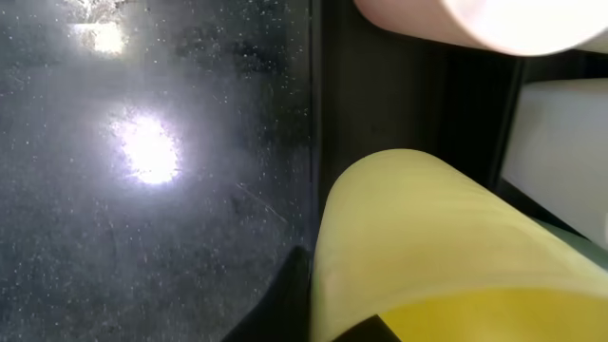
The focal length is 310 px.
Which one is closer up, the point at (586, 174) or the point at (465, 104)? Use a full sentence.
Out of the point at (586, 174) and the point at (465, 104), closest to the camera is the point at (586, 174).

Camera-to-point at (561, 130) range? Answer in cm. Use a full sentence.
The distance from the camera to the point at (561, 130) is 12.9 cm.

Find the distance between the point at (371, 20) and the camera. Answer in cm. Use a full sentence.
The range from the camera to the point at (371, 20) is 14.1 cm.

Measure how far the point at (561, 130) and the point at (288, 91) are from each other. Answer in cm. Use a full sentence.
The segment joining the point at (561, 130) and the point at (288, 91) has a length of 12.1 cm.

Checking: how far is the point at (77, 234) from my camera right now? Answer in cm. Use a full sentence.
In this image, the depth of the point at (77, 234) is roughly 16.1 cm.

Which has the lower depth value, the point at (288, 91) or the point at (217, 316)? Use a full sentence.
Between the point at (288, 91) and the point at (217, 316), the one that comes first in depth is the point at (288, 91).

